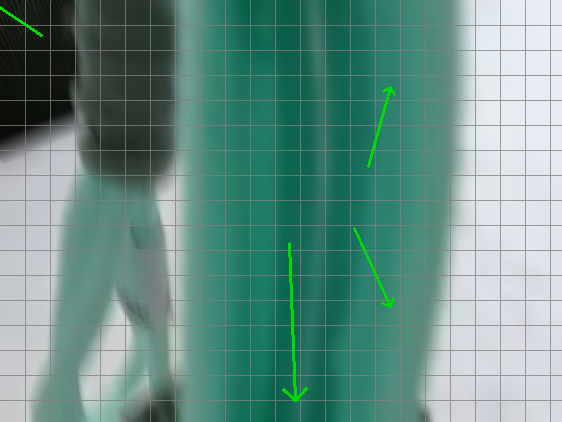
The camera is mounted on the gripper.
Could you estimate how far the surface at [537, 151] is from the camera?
34.3cm
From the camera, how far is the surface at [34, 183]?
42.0cm
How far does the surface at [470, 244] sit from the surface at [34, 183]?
27.0cm
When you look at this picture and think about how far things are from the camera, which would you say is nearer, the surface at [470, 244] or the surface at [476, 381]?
the surface at [476, 381]
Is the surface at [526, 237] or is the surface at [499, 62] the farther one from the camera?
the surface at [499, 62]
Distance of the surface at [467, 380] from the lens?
26.1cm
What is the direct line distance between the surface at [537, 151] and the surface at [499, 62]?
8.8cm
